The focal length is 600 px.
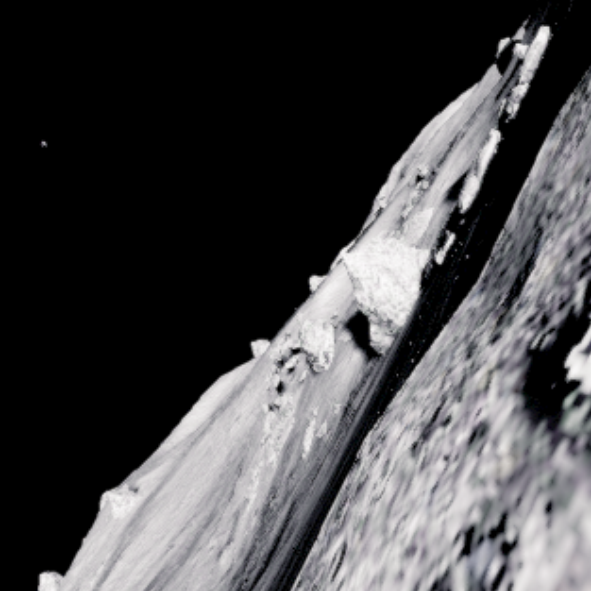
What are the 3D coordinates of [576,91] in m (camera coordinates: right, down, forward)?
(0.78, -0.57, 1.55)

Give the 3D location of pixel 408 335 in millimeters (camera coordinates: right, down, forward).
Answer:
(2640, 882, 13456)

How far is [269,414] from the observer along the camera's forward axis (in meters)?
32.1

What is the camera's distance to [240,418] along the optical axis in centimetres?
5119

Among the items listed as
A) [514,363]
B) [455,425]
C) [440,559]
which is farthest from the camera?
[455,425]

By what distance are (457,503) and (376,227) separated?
42089mm

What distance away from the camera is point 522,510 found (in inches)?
30.9

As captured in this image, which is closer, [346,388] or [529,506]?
[529,506]

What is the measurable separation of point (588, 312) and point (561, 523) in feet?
1.13

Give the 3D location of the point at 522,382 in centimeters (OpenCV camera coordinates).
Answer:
(39, 15, 98)

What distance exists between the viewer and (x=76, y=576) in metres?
70.4

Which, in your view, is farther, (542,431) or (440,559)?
(440,559)

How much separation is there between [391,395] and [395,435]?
25.8ft

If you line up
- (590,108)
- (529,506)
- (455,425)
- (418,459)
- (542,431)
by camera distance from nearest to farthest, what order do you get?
1. (529,506)
2. (542,431)
3. (455,425)
4. (418,459)
5. (590,108)

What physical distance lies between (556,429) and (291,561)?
49.0ft

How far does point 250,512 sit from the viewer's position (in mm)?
29291

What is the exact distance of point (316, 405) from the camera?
25.9 m

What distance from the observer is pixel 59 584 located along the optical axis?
74.2 m

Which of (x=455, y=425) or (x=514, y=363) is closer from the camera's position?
(x=514, y=363)

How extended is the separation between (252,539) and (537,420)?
28301 mm

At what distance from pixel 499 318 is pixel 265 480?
29015 millimetres

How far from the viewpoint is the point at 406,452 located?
4.42 feet

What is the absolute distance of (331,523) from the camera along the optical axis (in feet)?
5.51
